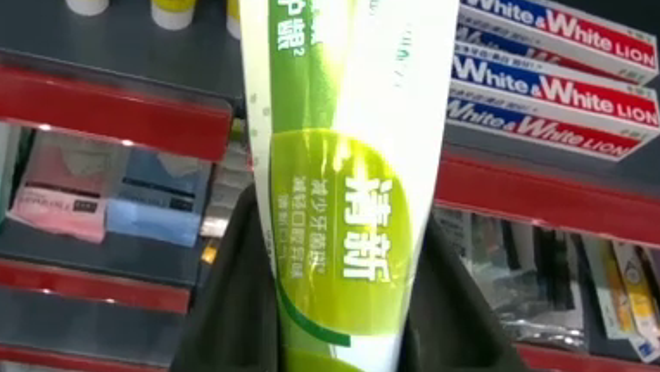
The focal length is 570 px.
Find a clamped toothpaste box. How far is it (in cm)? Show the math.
Pixel: (156, 205)
Edges: (118, 188), (203, 205)
Size in the image = √((203 - 118)² + (205 - 188)²) = 87 px
Actual size ≈ 11.2 cm
Depth = focal length · actual size / size in the image = 570 · 11.2 / 87 = 73.4 cm
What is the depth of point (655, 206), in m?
0.415
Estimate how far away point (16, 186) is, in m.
0.735
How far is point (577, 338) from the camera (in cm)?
82.2
